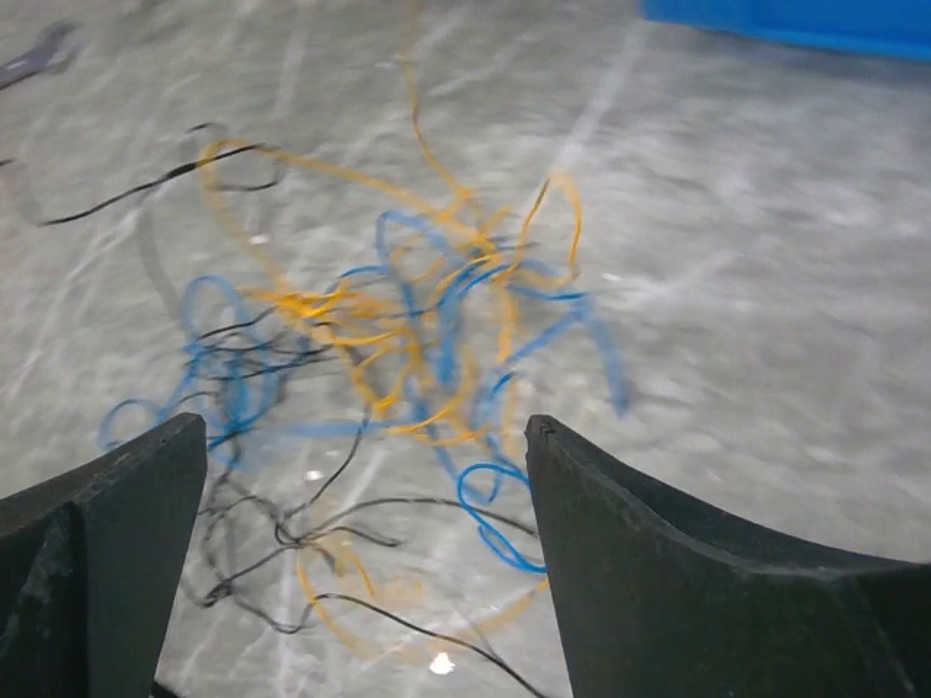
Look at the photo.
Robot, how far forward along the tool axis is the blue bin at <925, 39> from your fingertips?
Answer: ~12.6 cm
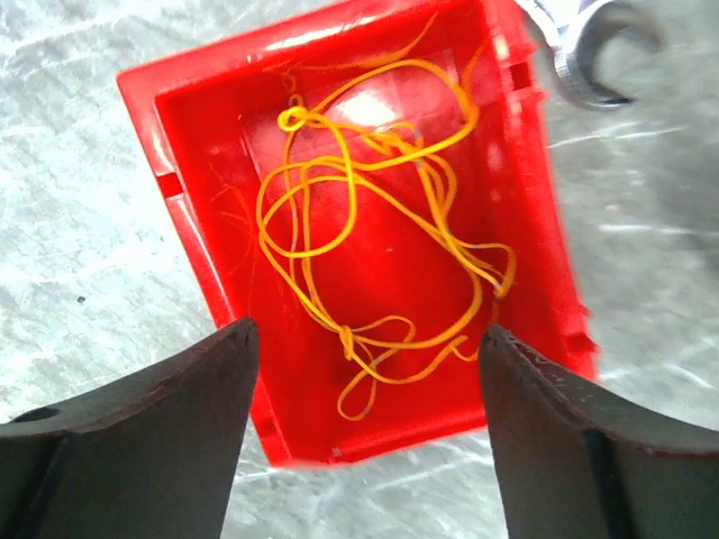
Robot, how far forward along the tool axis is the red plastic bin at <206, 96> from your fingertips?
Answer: ~5.8 cm
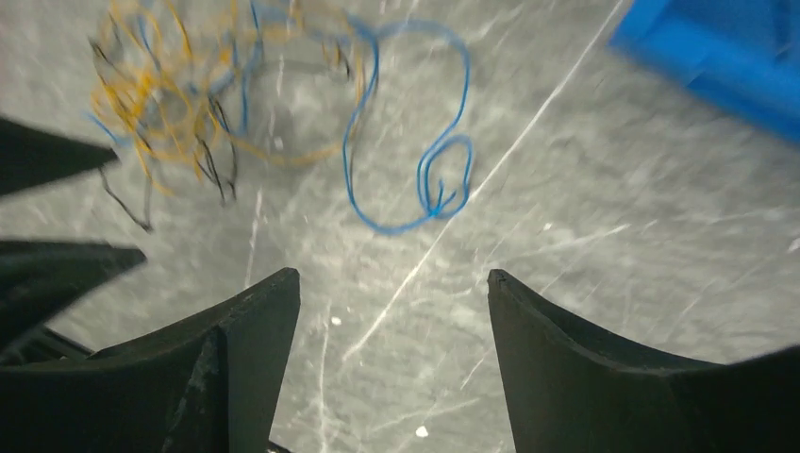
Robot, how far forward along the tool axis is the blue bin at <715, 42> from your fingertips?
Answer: ~8.9 cm
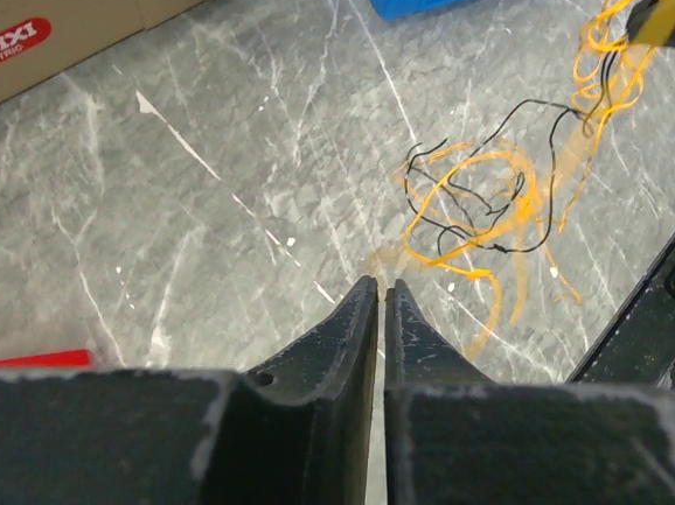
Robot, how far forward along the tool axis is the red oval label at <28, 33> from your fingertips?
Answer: ~22.8 cm
